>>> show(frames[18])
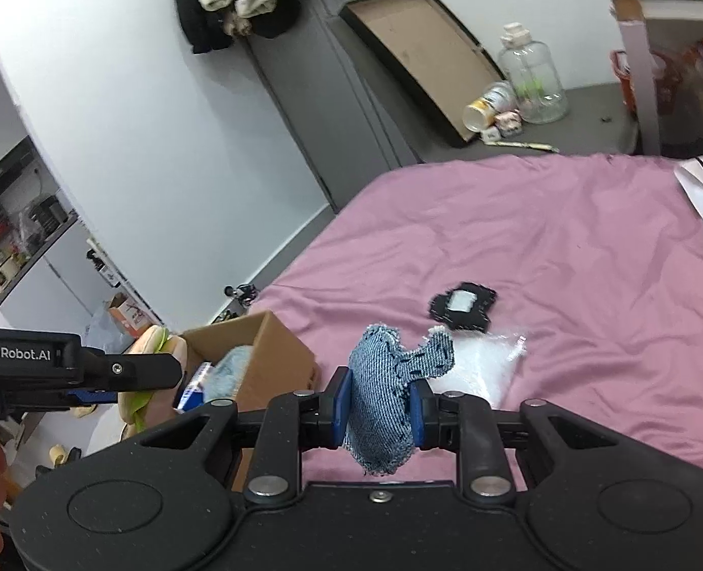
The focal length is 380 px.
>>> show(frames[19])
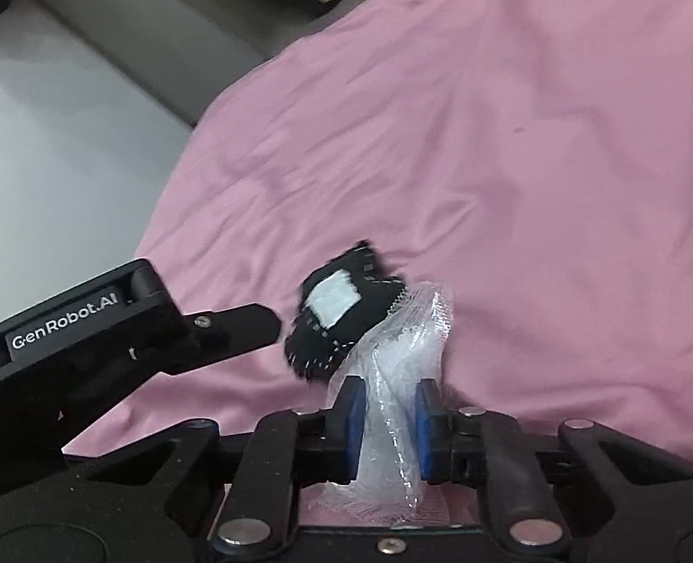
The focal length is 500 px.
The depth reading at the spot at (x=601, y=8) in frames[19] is 202 millimetres.
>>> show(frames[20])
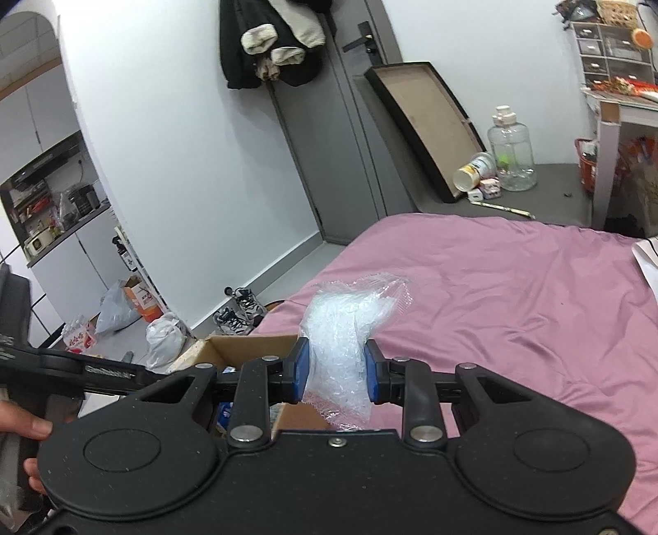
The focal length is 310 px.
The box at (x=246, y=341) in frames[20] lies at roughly 347 millimetres from the camera.
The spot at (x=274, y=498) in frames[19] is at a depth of 66 millimetres.
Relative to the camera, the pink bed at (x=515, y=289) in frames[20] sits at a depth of 377 millimetres.
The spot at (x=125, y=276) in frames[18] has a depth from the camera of 1364 millimetres.
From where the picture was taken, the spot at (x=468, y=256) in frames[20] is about 475 millimetres away.
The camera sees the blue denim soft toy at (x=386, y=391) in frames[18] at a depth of 125 millimetres.
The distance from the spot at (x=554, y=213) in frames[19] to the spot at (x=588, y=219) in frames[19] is 15 millimetres.
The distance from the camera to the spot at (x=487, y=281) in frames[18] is 379 millimetres.
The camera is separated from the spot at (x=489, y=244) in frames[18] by 422 millimetres.
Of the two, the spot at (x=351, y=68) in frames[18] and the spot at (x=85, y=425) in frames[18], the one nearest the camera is the spot at (x=351, y=68) in frames[18].
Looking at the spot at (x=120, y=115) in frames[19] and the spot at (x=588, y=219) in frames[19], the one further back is the spot at (x=120, y=115) in frames[19].
